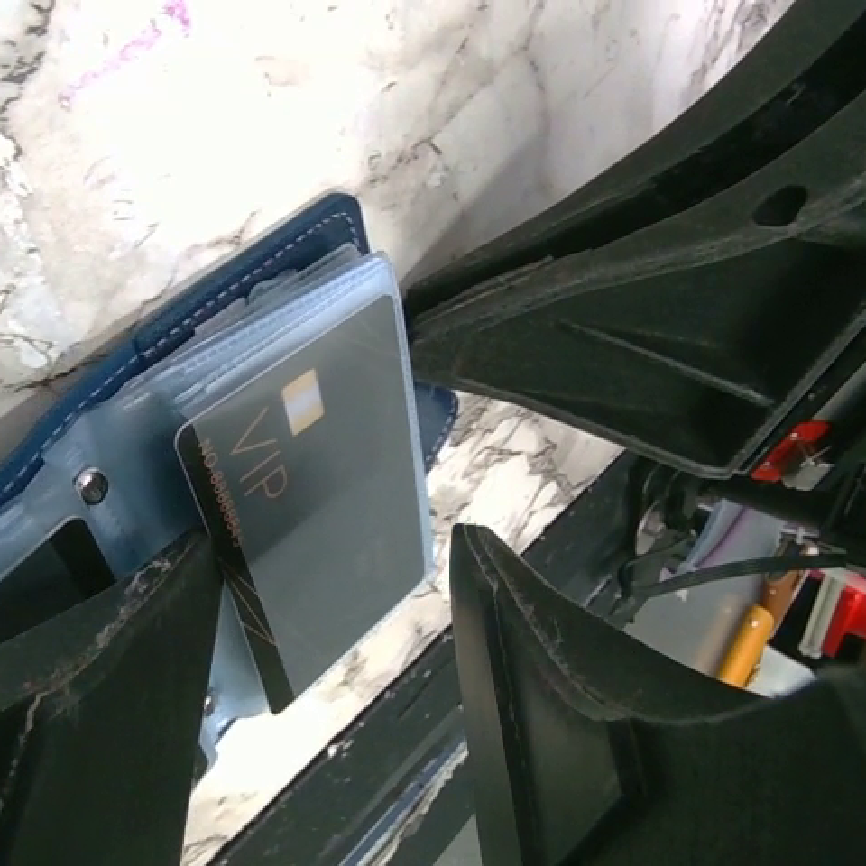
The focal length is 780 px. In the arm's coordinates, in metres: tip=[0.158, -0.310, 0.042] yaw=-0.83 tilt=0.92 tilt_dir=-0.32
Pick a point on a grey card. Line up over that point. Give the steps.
Grey card: at (318, 469)
Going straight down, the gripper lands at: (295, 518)
Offset right in the image ≈ 0.007 m
Offset up in the image ≈ 0.009 m
Image right, in the arm's axes = (cos(yaw), sin(yaw)) = (cos(-0.83), sin(-0.83)) = (0.675, -0.738)
Image up, in the arm's axes = (-sin(yaw), cos(yaw)) = (0.738, 0.675)
Move = offset right * image right + offset up * image up = 0.007 * (0.675, -0.738) + 0.009 * (0.738, 0.675) = (0.011, 0.001) m
New position = tip + move = (0.158, -0.310) + (0.011, 0.001) = (0.169, -0.309) m
Distance to move = sqrt(0.011^2 + 0.001^2) = 0.011 m
Lined up to begin with (within 0.02 m)? 0.011 < 0.02, so yes
